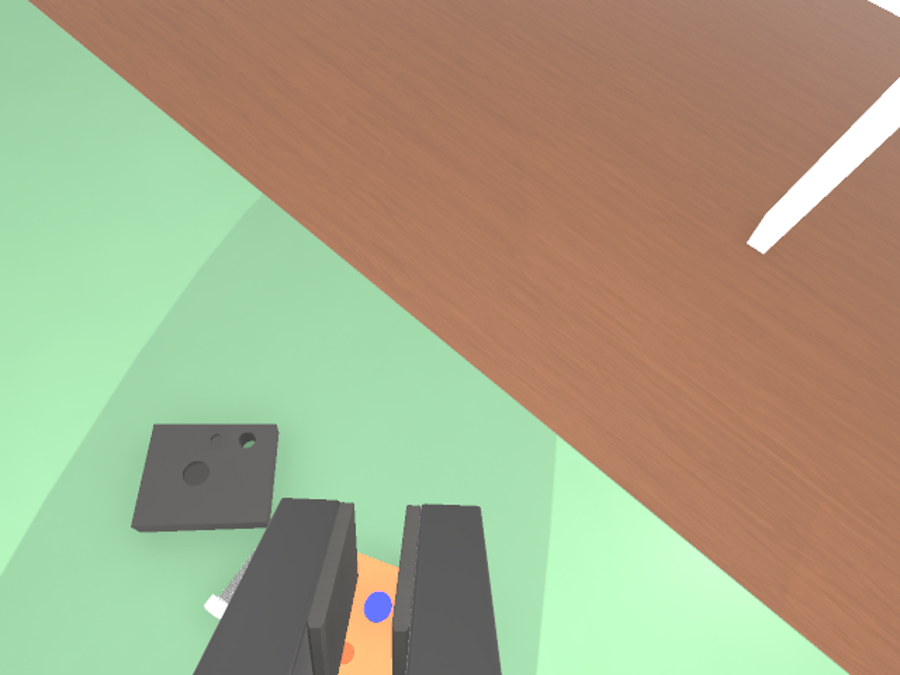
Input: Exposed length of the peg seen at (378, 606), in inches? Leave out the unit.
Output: 0.5
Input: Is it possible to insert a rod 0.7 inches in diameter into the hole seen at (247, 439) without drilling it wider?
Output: no
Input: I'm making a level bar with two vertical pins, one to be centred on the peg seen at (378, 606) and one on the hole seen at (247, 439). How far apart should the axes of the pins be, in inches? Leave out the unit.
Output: 5.3
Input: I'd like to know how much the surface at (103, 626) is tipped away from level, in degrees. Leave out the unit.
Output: 0
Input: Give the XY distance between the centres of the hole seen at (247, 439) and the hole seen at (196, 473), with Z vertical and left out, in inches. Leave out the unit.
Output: 1.4
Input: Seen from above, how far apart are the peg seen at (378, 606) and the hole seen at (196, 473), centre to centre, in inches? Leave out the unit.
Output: 5.5
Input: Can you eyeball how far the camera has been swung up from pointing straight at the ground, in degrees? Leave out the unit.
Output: 32
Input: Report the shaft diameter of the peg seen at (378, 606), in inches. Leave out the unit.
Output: 0.6
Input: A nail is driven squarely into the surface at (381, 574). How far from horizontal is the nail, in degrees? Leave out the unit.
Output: 90
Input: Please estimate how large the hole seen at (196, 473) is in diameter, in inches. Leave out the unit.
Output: 0.6
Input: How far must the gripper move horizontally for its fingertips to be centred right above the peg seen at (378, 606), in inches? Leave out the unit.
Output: 0.6
